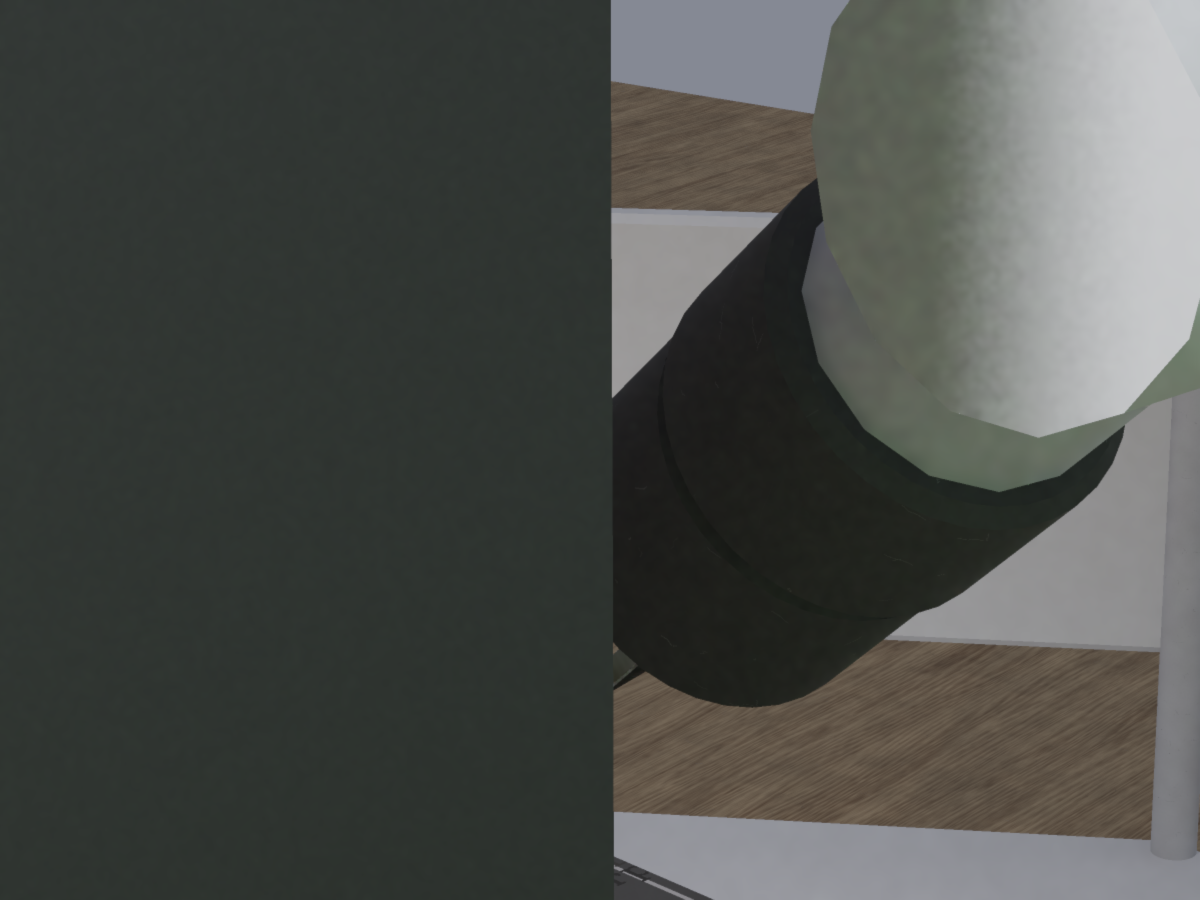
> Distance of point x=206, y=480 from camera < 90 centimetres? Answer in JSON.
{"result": true}
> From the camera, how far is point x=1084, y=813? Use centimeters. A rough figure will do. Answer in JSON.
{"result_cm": 334}
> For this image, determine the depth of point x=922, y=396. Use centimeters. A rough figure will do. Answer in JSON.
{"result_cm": 58}
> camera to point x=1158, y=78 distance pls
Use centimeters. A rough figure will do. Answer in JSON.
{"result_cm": 50}
